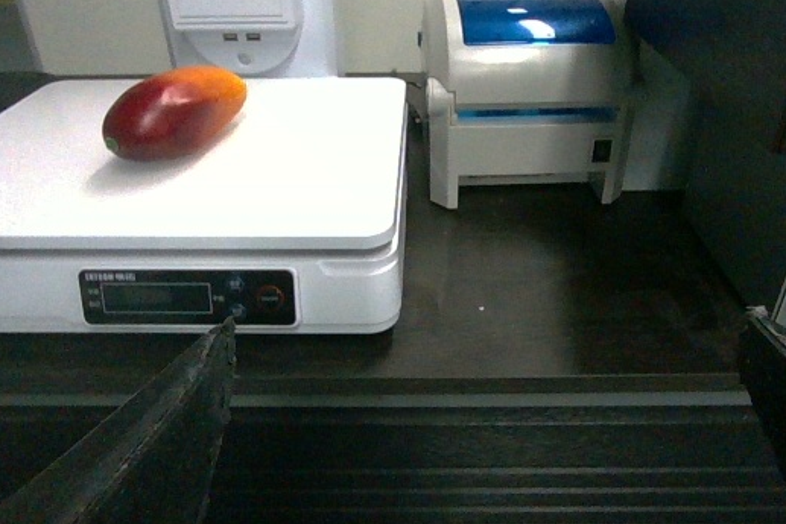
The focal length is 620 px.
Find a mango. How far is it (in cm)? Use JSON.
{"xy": [171, 113], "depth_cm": 41.7}
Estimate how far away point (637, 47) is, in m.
0.50
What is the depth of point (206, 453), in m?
0.09
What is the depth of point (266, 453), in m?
0.40
